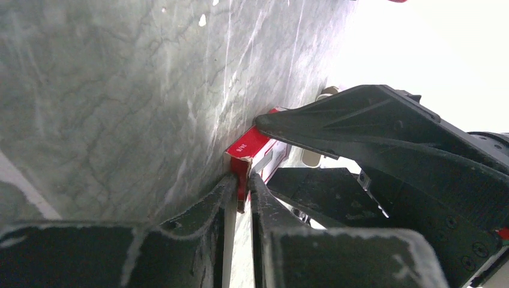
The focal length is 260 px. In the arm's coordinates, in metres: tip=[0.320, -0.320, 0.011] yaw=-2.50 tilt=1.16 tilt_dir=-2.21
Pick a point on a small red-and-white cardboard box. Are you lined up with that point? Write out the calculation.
Small red-and-white cardboard box: pixel (259, 153)
Where the gripper would land if lowered straight down: (243, 175)
Error right in the image ~ 0.006 m
Error up in the image ~ 0.016 m
Image right, in the arm's axes = (cos(yaw), sin(yaw)) = (cos(-2.50), sin(-2.50)) = (-0.801, -0.598)
Image up, in the arm's axes = (-sin(yaw), cos(yaw)) = (0.598, -0.801)
Move = error right * image right + error up * image up = 0.006 * (-0.801, -0.598) + 0.016 * (0.598, -0.801) = (0.005, -0.016) m
Goal = tip + move = (0.320, -0.320) + (0.005, -0.016) = (0.325, -0.336) m
Length of the move = sqrt(0.005**2 + (-0.016)**2) = 0.017 m
Lined up (within 0.02 m)? 0.017 < 0.02, so yes
